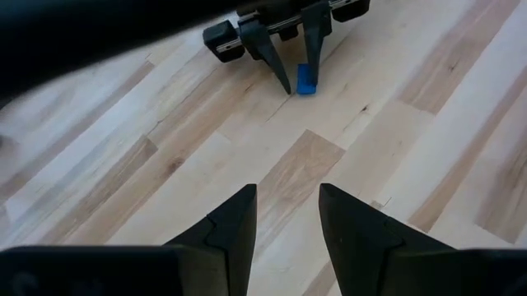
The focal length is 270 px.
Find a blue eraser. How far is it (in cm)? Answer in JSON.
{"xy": [306, 89], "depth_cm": 28.7}
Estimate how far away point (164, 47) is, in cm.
41.8
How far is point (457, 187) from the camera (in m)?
0.205
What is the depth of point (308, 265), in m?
0.206
